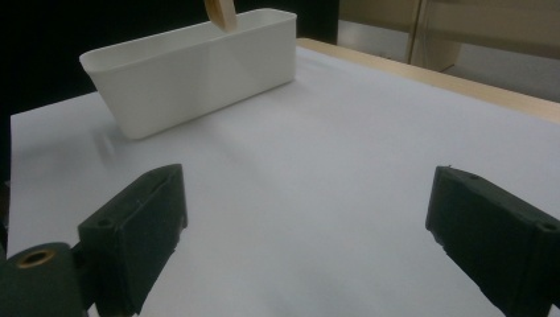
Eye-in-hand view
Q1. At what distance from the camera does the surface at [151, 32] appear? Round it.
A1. around 59 cm

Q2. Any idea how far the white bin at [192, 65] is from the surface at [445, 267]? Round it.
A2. around 32 cm

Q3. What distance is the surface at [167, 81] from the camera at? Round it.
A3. around 34 cm

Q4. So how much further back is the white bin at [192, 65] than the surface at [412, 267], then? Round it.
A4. around 14 cm

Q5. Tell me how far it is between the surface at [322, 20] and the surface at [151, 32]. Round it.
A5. around 82 cm

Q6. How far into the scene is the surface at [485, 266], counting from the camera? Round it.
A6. around 7 cm

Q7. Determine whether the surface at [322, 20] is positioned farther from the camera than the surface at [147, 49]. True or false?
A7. true

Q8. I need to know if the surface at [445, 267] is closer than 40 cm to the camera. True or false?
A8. true

